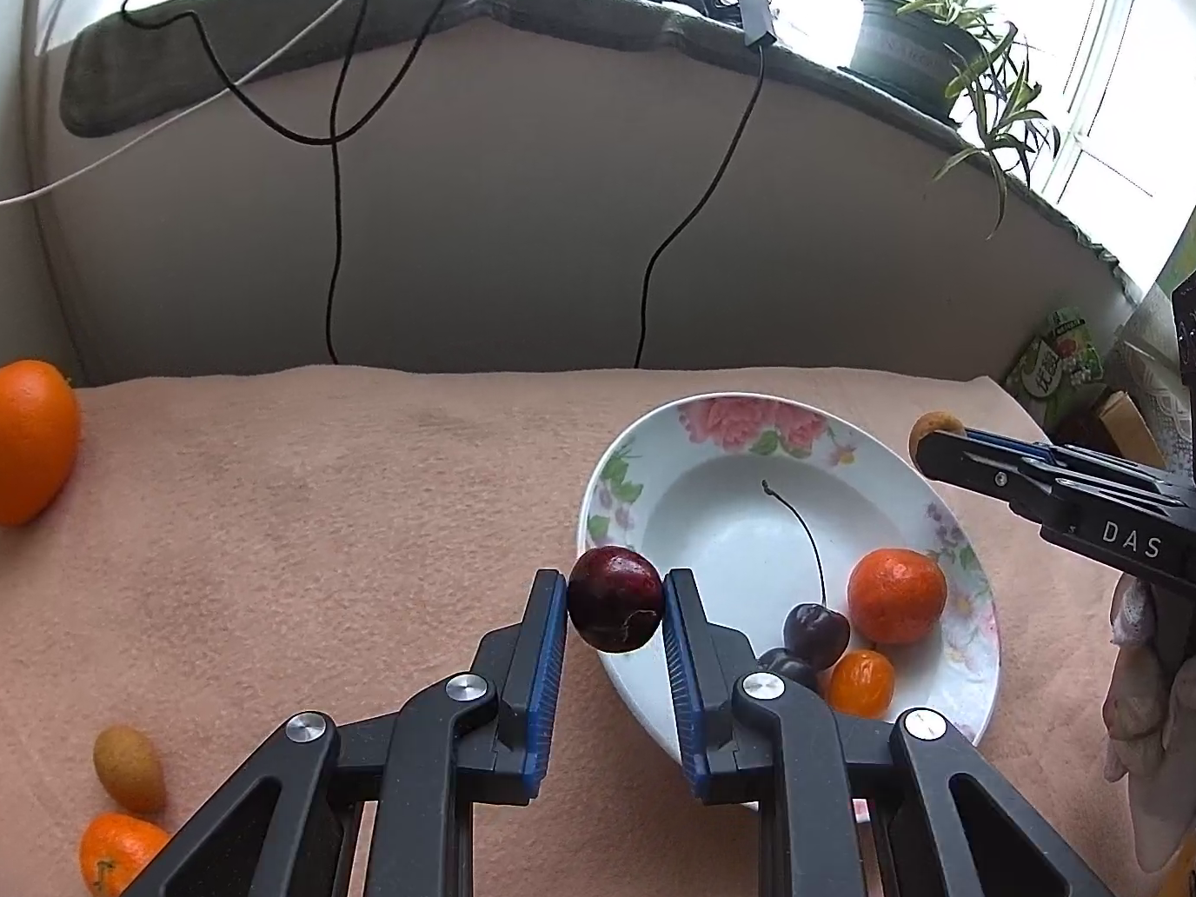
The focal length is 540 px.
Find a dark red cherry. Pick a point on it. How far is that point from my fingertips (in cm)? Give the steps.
Where the fingertips would meet: at (613, 588), depth ≈ 13.1 cm
Dark red cherry: at (615, 599), depth ≈ 11.1 cm
Ahead = object depth - fingertip depth = 11.1 - 13.1 = -2.0 cm
Right of the fingertips ≈ 0.0 cm
Down from the fingertips ≈ -0.3 cm
Straight-line distance = √(ahead² + right² + down²) = √((-2.0)² + 0.0² + (-0.3)²) = 2.0 cm
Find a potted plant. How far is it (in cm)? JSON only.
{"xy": [912, 45], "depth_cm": 34.5}
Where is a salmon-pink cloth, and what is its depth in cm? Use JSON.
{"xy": [321, 497], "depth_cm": 18.0}
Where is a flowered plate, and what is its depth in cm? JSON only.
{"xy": [676, 443], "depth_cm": 21.0}
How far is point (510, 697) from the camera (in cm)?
7.6
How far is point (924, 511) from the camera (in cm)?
21.5
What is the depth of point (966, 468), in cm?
16.3
